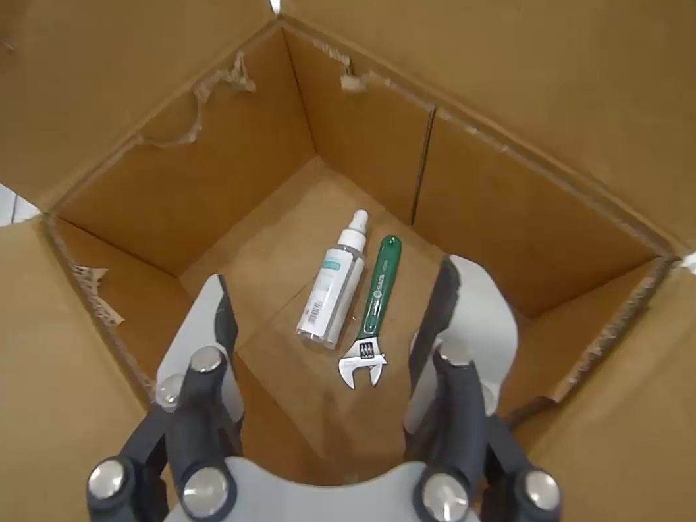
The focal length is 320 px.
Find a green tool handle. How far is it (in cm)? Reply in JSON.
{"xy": [389, 248], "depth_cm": 31.8}
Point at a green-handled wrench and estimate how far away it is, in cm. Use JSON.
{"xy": [363, 355], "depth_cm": 29.7}
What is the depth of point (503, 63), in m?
0.155
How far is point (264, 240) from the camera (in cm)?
35.7
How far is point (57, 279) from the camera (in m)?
0.185
